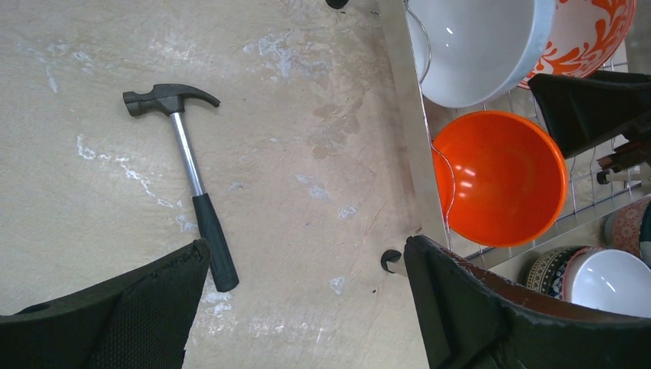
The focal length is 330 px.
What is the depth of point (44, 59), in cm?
22.4
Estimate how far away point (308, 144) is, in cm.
30.1
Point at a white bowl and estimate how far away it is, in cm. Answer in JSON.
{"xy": [489, 34], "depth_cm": 24.2}
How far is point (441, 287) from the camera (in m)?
0.114
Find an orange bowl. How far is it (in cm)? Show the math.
Pixel: (503, 154)
Edge pixels: (490, 111), (517, 244)
Apparent span = √((517 - 490)² + (244 - 111)²) = 136 px
Physical span ≈ 10.9 cm
Distance from the camera = focal length · physical span / apparent span = 330 · 10.9 / 136 = 26.4 cm
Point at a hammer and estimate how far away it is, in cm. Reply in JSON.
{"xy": [161, 100], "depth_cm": 23.9}
